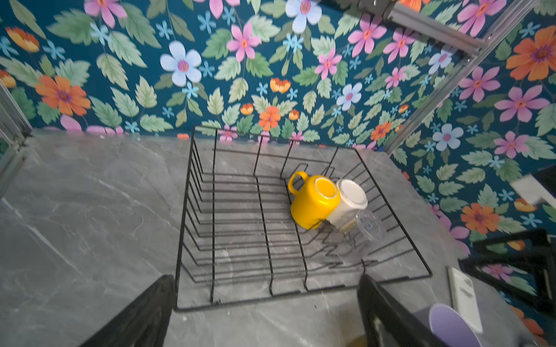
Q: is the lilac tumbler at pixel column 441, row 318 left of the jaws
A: No.
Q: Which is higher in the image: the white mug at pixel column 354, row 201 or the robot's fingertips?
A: In the image, the white mug at pixel column 354, row 201 appears higher than the robot's fingertips.
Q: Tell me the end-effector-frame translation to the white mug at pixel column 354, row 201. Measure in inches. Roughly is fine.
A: In gripper coordinates, the offset from the fingertips to the white mug at pixel column 354, row 201 is 8 inches to the right, 6 inches down and 12 inches forward.
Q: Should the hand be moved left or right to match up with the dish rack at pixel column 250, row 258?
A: Left.
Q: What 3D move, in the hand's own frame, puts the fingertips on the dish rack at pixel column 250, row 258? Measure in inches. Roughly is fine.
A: Left by 1 inch, down by 9 inches, forward by 9 inches.
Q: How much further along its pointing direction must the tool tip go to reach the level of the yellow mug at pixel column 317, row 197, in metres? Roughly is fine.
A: Roughly 0.27 metres.
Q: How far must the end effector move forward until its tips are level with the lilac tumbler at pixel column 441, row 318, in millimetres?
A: Roughly 122 millimetres.
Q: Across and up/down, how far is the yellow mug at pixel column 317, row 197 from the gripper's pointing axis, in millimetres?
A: Right by 106 millimetres, down by 124 millimetres.
